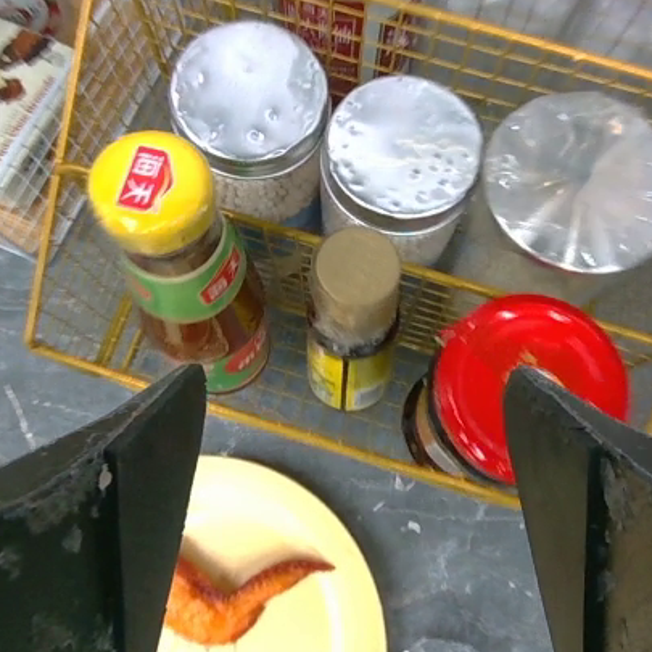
**Question:** Which way should the camera turn, right or left, for the red-lidded jar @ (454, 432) to leave the frame before whatever is at the centre of the current view does?
**Answer:** left

**Question:** In a y-up frame laid over the photo, is the y component of the offset vector from the red-lidded jar toward the bottle @ (358, 37) positive or negative?
**Answer:** positive

**Question:** If the camera turned toward the red-lidded jar and badly overshot, from which edge of the view would the red-lidded jar leave, left or right?
**Answer:** left

